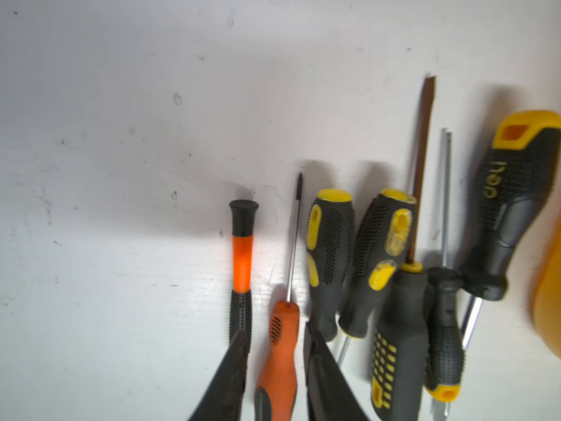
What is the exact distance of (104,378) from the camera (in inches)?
5.94

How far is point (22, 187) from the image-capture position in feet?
0.410

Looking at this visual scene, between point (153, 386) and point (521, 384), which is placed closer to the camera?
point (153, 386)

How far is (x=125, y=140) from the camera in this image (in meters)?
0.124

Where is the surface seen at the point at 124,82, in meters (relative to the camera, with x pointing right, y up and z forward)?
(-0.080, 0.062, 0.119)

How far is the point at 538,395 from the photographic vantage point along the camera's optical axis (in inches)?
7.04

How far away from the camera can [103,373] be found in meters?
0.150

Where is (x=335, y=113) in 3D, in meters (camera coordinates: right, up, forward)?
(0.030, 0.050, 0.129)

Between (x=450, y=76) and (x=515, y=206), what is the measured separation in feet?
0.236

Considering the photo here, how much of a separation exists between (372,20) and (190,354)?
0.210m

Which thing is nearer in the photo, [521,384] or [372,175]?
[372,175]

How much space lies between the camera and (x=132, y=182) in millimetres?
128

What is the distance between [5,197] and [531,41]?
0.297 meters

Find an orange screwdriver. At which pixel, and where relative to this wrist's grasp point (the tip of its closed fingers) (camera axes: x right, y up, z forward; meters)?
(277, 364), offset (0.000, -0.034, 0.041)

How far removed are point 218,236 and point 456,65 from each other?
15.9 cm

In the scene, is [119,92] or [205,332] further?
[205,332]

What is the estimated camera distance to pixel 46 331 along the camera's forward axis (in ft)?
0.465

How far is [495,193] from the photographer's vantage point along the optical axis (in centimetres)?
12.4
